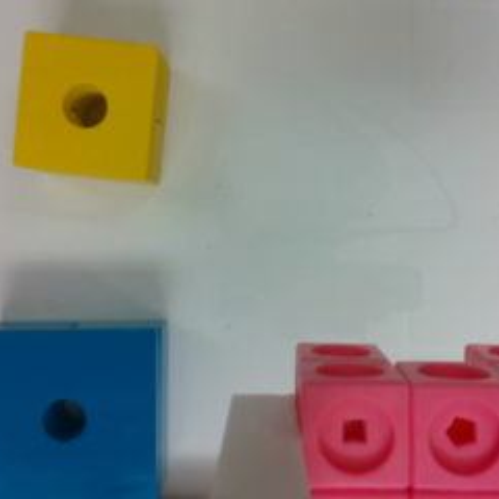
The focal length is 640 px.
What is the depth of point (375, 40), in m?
0.262
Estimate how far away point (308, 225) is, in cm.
26.3
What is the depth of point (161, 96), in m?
0.246
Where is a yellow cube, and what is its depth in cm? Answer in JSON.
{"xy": [92, 107], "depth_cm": 25.2}
